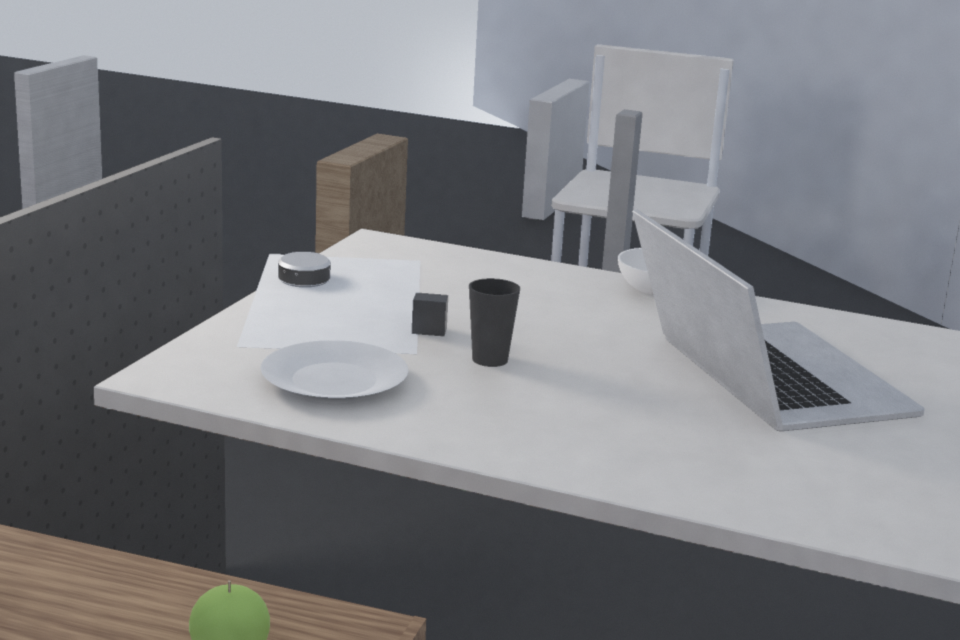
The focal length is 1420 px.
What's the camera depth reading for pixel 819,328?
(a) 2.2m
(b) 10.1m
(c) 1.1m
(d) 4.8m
a

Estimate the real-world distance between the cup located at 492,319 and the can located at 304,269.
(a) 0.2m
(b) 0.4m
b

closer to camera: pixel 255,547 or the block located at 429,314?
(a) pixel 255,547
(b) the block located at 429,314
b

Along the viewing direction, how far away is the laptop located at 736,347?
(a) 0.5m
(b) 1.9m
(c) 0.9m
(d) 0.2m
b

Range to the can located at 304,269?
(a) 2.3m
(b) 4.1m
a

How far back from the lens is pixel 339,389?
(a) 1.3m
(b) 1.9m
b

